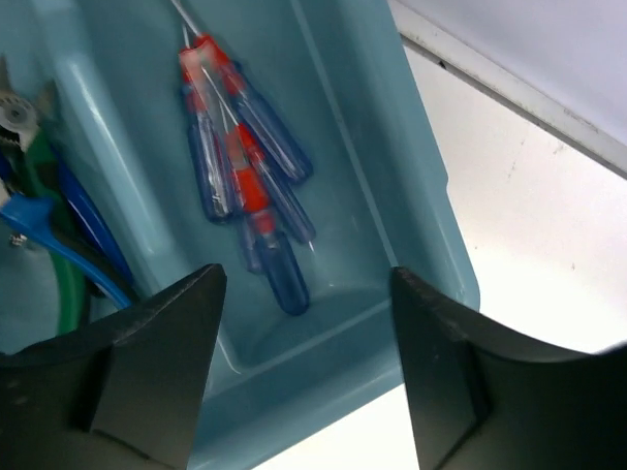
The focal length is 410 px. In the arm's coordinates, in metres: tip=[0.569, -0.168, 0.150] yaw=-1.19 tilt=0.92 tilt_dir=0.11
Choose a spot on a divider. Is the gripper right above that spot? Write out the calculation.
Divider: pixel (119, 170)
Where the gripper would land: (258, 254)
Offset right in the picture ≈ -0.070 m
Offset up in the picture ≈ 0.041 m
Picture right, in the arm's axes = (cos(yaw), sin(yaw)) = (cos(-1.19), sin(-1.19)) = (0.372, -0.928)
Picture up, in the arm's axes = (-sin(yaw), cos(yaw)) = (0.928, 0.372)
Move = offset right × picture right + offset up × picture up = -0.070 × (0.372, -0.928) + 0.041 × (0.928, 0.372) = (0.012, 0.080) m
New position = tip + move = (0.569, -0.168) + (0.012, 0.080) = (0.581, -0.088) m
Length of the move = √(0.012² + 0.080²) = 0.081 m
Lined up (within 0.02 m)? 0.081 ≥ 0.02, so no
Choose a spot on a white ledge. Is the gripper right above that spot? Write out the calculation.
White ledge: pixel (533, 108)
Where the gripper would land: (258, 254)
Offset right in the picture ≈ 0.221 m
Offset up in the picture ≈ 0.112 m
Picture right, in the arm's axes = (cos(yaw), sin(yaw)) = (cos(-1.19), sin(-1.19)) = (0.372, -0.928)
Picture up, in the arm's axes = (-sin(yaw), cos(yaw)) = (0.928, 0.372)
Move = offset right × picture right + offset up × picture up = 0.221 × (0.372, -0.928) + 0.112 × (0.928, 0.372) = (0.186, -0.163) m
New position = tip + move = (0.569, -0.168) + (0.186, -0.163) = (0.755, -0.331) m
Length of the move = √(0.186² + (-0.163)²) = 0.247 m
Lined up (within 0.02 m)? 0.247 ≥ 0.02, so no
